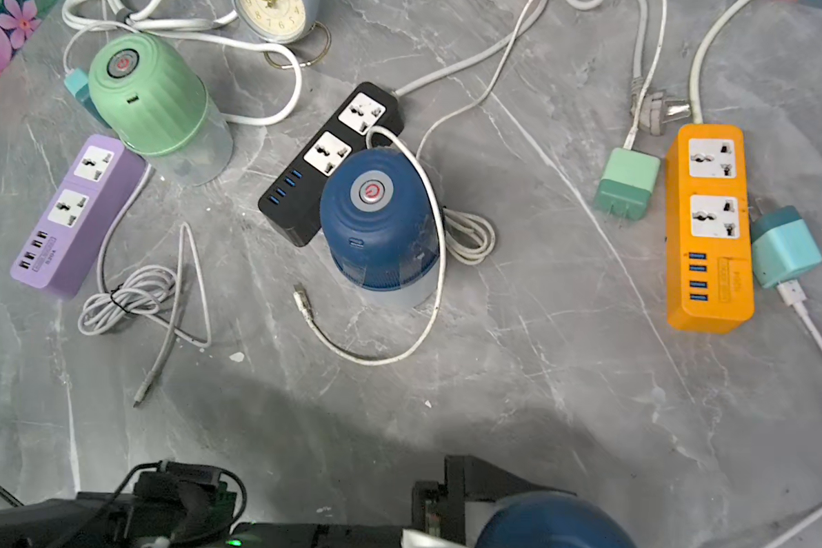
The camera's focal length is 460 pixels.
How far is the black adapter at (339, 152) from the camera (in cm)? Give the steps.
Actual size ~ 16.2 cm
Opposite edges: (276, 229), (389, 93)
Apparent size = sqrt((389 - 276)**2 + (229 - 93)**2) = 177 px
Distance from the camera = focal length * actual size / apparent size = 460 * 16.2 / 177 = 42.1 cm
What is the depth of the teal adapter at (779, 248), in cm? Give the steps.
Actual size ~ 5.0 cm
Opposite edges: (763, 215), (795, 278)
Apparent size = sqrt((795 - 763)**2 + (278 - 215)**2) = 71 px
Distance from the camera = focal length * actual size / apparent size = 460 * 5.0 / 71 = 32.4 cm
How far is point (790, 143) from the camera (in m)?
0.40
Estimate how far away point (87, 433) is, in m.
0.42
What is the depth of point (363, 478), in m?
0.37
